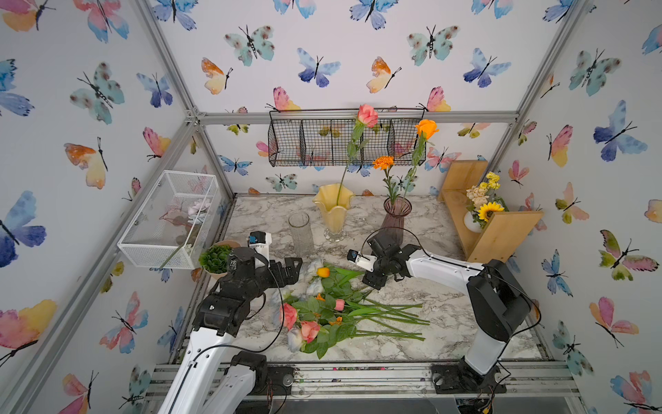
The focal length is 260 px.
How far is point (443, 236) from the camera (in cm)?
108.9
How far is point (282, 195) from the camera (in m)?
1.259
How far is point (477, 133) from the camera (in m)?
1.036
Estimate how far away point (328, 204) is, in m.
0.995
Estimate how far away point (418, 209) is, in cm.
117.9
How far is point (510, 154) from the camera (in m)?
1.061
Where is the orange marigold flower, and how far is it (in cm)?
(383, 162), 84.3 cm
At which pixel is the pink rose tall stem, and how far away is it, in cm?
(368, 116), 81.2 cm
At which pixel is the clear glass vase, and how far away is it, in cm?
(299, 221), 95.1 cm
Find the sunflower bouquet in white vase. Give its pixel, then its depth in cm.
(482, 206), 83.7 cm
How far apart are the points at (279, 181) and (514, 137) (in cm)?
99.1
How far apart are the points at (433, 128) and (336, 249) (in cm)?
56.4
